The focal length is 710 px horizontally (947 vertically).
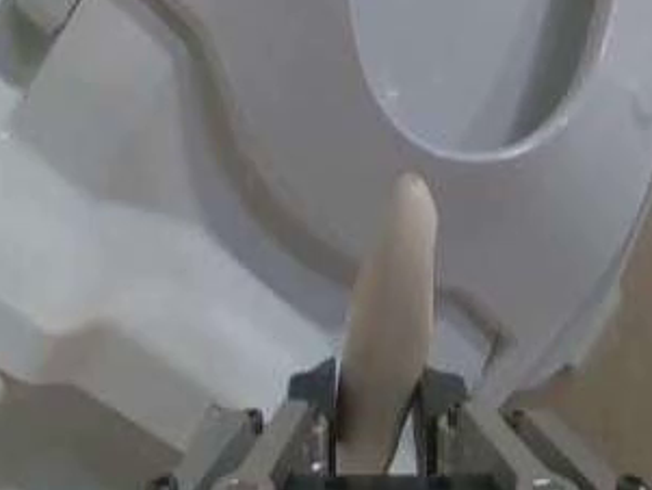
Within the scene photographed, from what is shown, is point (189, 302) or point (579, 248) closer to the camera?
point (189, 302)

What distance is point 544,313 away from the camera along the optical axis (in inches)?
18.78

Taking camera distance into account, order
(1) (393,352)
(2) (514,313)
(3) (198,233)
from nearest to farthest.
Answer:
1. (1) (393,352)
2. (3) (198,233)
3. (2) (514,313)

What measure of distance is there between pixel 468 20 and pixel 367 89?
5.03 inches

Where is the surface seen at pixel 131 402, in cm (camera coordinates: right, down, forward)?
(-10.0, 6.0, 36.5)

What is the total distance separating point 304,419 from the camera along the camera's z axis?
0.16m

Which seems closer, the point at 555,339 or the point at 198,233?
the point at 198,233

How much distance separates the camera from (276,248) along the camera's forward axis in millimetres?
446

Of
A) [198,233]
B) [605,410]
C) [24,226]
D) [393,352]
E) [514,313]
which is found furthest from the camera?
[605,410]

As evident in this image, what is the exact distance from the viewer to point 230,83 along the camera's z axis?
0.38 m

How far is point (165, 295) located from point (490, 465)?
10.91 inches

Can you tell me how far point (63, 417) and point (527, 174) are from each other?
0.941 feet

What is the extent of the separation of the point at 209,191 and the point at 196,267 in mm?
34

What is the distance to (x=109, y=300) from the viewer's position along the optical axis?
36.3cm

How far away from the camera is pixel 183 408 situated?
1.219ft

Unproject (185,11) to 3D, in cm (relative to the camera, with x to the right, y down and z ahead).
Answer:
(-7.4, -9.1, 36.2)

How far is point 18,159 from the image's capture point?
355mm

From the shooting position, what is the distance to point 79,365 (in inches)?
13.78

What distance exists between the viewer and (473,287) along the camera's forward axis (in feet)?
1.52

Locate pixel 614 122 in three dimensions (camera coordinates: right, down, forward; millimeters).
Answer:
(191, -61, 455)

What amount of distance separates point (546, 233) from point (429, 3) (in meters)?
0.14

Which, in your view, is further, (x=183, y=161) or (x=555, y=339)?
(x=555, y=339)

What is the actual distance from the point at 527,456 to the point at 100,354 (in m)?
0.27
